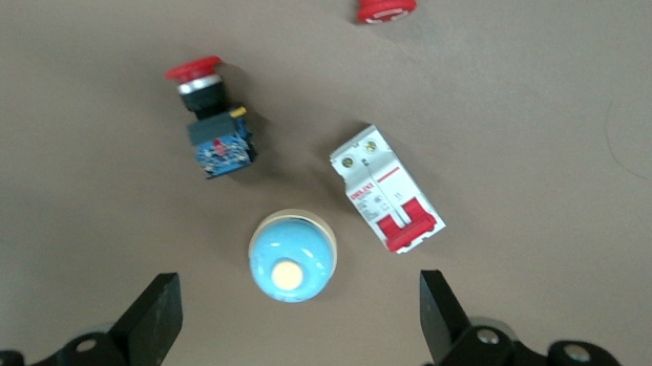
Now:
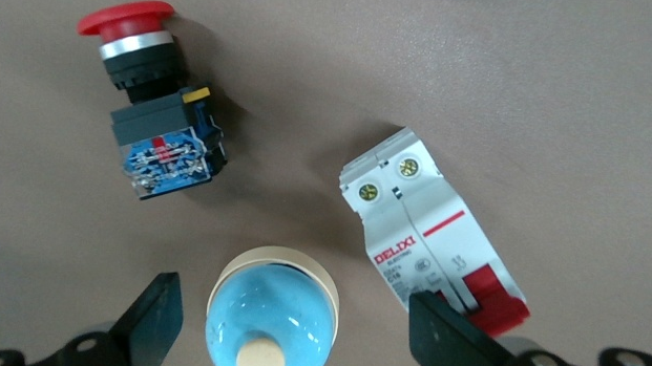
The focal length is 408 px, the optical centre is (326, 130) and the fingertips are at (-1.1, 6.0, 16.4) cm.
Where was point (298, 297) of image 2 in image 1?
[308, 236]
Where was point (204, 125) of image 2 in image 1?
[243, 131]
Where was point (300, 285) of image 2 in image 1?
[309, 230]
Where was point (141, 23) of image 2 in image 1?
[203, 71]
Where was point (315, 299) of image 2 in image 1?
[319, 237]
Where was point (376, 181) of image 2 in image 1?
[352, 156]
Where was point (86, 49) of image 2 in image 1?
[163, 86]
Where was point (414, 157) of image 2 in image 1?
[373, 140]
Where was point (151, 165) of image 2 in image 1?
[213, 157]
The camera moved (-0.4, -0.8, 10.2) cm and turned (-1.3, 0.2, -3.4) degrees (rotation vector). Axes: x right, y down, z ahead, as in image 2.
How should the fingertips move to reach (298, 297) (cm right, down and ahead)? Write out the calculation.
In image 1: (308, 236)
Lens distortion: small
Corrected for the turn = (308, 236) rotated by (1.3, -0.2, 3.4) degrees = (301, 225)
Disparity in y = 225 − 297 = -72 px
Pixels from centre = 225 − 130 = 95 px
Depth = (focal length × move down − pixels from centre × move ahead) / disparity = (408 × (-0.8) − 95 × 10.2) / (-72) = (-326.4 − 969) / (-72) = -1295.4 / (-72) = 18.0 cm
Right of the camera = (x − centre x) × depth / focal length = (298 − 326) × 18.0 / 408 = -1.2 cm
Down from the camera = (y − centre y) × depth / focal length = (297 − 130) × 18.0 / 408 = 7.4 cm
From the fingertips = (right, down, depth) − fingertips = (-1.2, 7.4, 18.0) − (-1.1, 6.0, 16.4) = (-0.1, 1.4, 1.6) cm
If I closed now, would that point be between the fingertips? no
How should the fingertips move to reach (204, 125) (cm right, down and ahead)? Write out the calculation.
In image 1: (243, 131)
Lens distortion: small
Corrected for the turn = (243, 131) rotated by (1.3, -0.2, 3.4) degrees = (242, 117)
Disparity in x = 242 − 204 = 38 px
Pixels from centre = 242 − 326 = -84 px
Depth = (focal length × move right − pixels from centre × move ahead) / disparity = (408 × (-0.4) − (-84) × 10.2) / 38 = (-163.2 − (-856.8)) / 38 = 693.6 / 38 = 18.3 cm
Right of the camera = (x − centre x) × depth / focal length = (204 − 326) × 18.3 / 408 = -5.5 cm
Down from the camera = (y − centre y) × depth / focal length = (125 − 130) × 18.3 / 408 = -0.2 cm
From the fingertips = (right, down, depth) − fingertips = (-5.5, -0.2, 18.3) − (-1.1, 6.0, 16.4) = (-4.4, -6.2, 1.9) cm
If I closed now, would that point be between the fingertips? no
